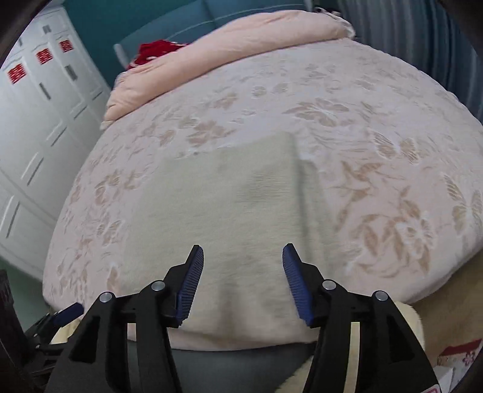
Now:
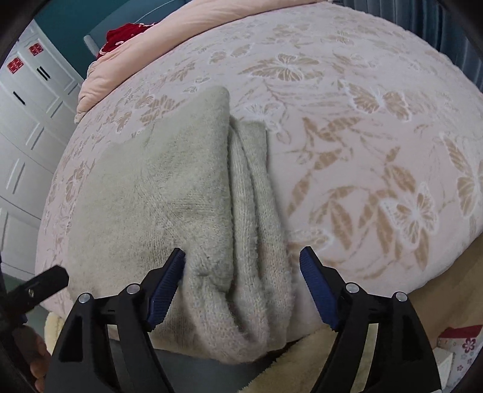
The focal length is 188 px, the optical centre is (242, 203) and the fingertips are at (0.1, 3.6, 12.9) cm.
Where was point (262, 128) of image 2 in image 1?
[312, 167]
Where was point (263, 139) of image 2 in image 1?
[316, 176]
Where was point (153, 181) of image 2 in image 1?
[240, 205]
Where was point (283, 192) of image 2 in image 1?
[331, 216]
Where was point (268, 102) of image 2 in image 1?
[313, 144]
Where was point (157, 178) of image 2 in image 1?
[244, 203]
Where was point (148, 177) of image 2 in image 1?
[234, 201]
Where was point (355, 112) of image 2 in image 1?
[379, 158]
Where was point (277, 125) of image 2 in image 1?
[322, 166]
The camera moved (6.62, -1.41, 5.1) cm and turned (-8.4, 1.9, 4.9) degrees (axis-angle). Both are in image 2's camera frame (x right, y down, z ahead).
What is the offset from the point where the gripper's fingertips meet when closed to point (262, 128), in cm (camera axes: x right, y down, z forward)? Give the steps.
Match in image 1: (312, 167)
Lens distortion: too large to triangulate
Depth by eye ~ 20.1 cm
Right of the camera ~ 2.2 cm
Down from the camera ~ -8.5 cm
From the fingertips = (right, down, depth) - fingertips = (2.2, -8.5, 20.1) - (0.1, 3.6, 12.9) = (2.1, -12.1, 7.2) cm
Between the fingers? no
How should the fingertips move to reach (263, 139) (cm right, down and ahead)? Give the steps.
Match in image 1: (316, 176)
Lens distortion: too large to triangulate
Depth by eye ~ 18.9 cm
Right of the camera ~ 2.2 cm
Down from the camera ~ -6.7 cm
From the fingertips = (right, down, depth) - fingertips = (2.2, -6.7, 18.9) - (0.1, 3.6, 12.9) = (2.1, -10.3, 6.0) cm
Between the fingers? no
